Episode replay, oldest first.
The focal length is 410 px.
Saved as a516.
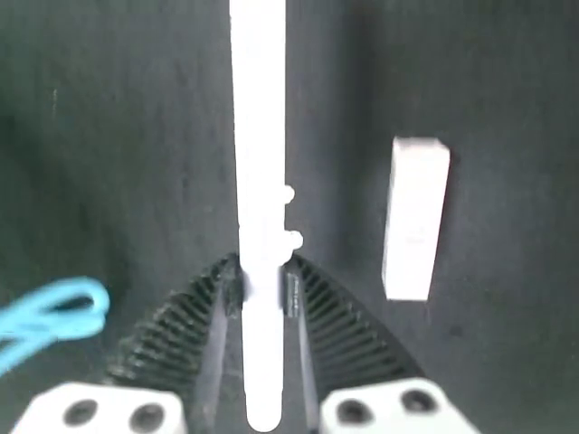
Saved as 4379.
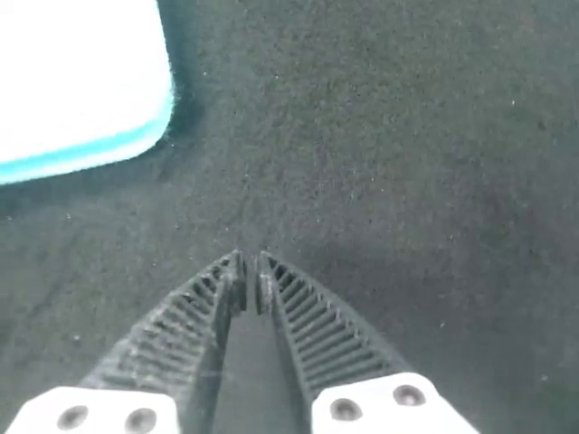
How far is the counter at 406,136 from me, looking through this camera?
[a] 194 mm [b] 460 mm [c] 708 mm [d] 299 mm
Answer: [a]
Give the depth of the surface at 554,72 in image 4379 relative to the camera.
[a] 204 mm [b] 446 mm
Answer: [a]
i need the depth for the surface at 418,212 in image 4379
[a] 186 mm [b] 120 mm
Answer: [a]
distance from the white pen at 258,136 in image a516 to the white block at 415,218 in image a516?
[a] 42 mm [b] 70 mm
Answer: [b]
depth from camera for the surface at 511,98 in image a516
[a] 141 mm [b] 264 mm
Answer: [a]
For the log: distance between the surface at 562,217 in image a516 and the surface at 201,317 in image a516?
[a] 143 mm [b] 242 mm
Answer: [a]
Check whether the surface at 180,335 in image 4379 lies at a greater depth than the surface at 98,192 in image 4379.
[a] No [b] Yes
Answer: [a]
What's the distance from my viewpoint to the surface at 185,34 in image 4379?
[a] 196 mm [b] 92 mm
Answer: [a]
